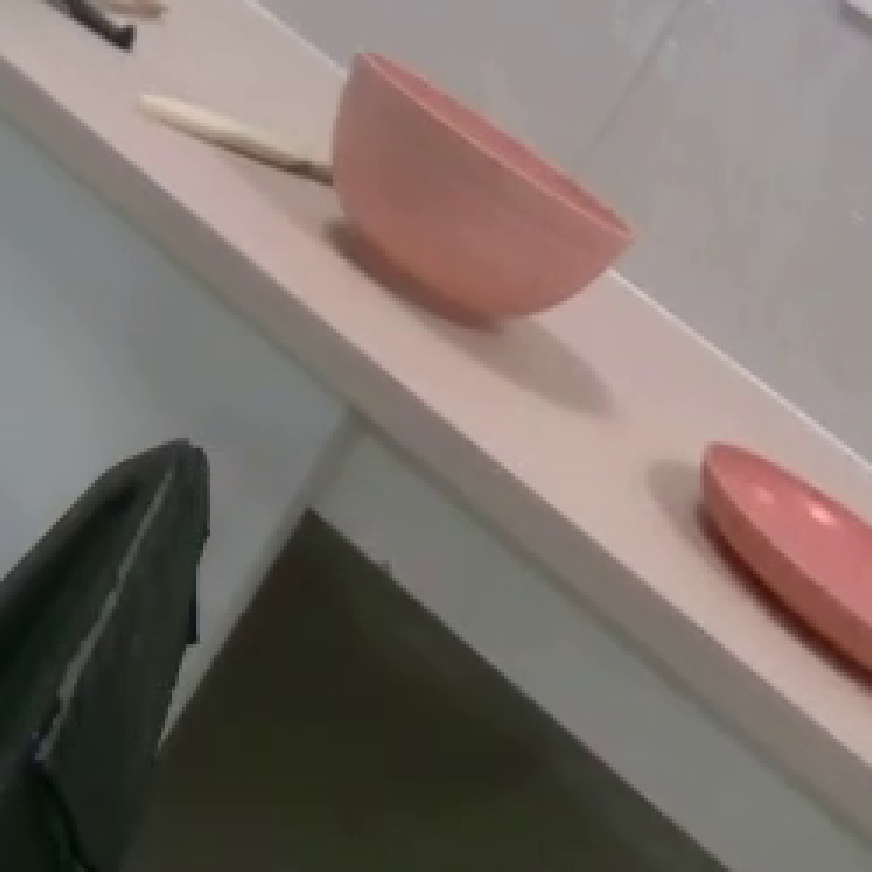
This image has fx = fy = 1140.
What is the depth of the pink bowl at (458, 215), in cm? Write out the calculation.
Actual size ≈ 12.5 cm
Edges: (334, 133), (573, 292)
Size in pixels = √((573 - 334)² + (292 - 133)²) = 287 px
Distance = focal length × actual size / size in pixels = 1140 × 12.5 / 287 = 49.7 cm
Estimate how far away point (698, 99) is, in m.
0.961
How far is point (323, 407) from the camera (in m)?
0.424
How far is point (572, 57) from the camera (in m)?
0.996
